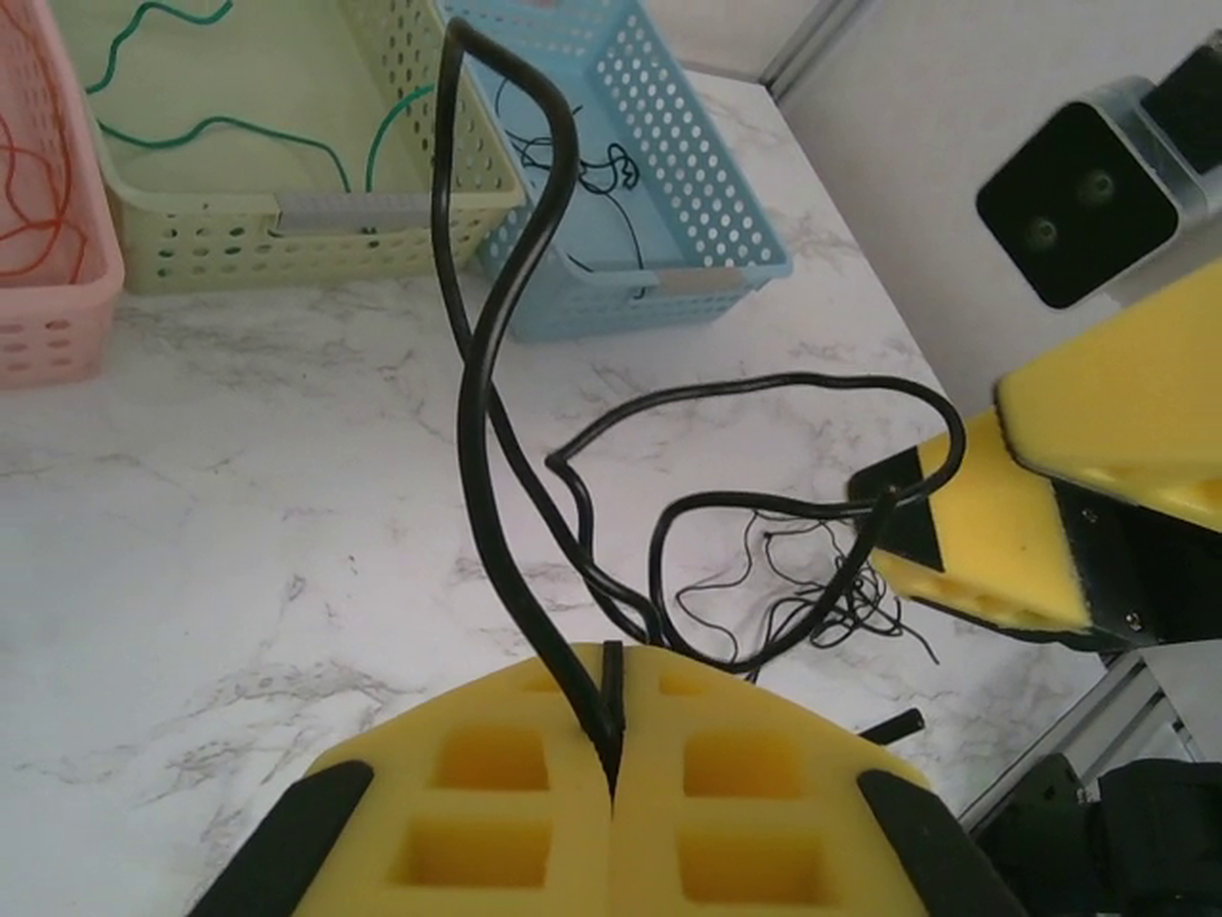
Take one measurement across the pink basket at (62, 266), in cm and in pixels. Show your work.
Actual size ≈ 14.3 cm
Opposite edges: (61, 44), (61, 381)
Apparent size = 381 − 44 = 337 px
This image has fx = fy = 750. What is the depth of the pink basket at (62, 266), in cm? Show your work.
Depth = focal length × actual size / apparent size = 750 × 14.3 / 337 = 31.8 cm
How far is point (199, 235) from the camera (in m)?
0.348
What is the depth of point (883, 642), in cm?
53.6
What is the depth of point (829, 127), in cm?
86.3
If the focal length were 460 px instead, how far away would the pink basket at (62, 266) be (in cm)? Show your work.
Depth = focal length × actual size / apparent size = 460 × 14.3 / 337 = 19.5 cm
